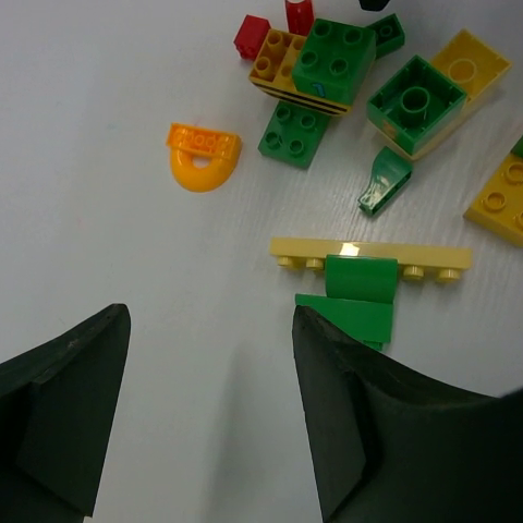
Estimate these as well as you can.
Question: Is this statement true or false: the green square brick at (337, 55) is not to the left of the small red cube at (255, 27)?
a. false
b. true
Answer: b

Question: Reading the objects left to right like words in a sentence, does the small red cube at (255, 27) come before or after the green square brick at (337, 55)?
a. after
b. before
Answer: b

